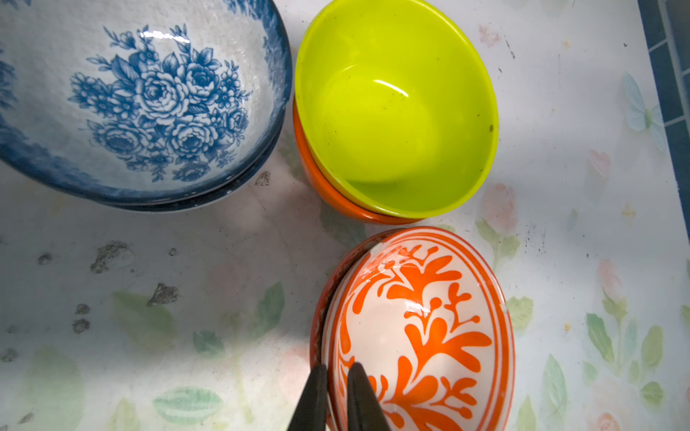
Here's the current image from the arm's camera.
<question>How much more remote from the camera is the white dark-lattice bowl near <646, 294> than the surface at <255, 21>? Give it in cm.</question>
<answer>Not in this picture.</answer>
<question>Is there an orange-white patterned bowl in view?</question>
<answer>Yep.</answer>
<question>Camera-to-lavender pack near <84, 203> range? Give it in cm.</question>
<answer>Not in the image.</answer>
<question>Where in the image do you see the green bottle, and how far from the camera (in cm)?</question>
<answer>Green bottle not visible.</answer>
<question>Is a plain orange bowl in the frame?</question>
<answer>Yep.</answer>
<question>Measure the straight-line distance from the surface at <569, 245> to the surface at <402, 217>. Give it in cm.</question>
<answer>25.6 cm.</answer>
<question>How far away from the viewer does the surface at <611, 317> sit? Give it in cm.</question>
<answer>26.1 cm.</answer>
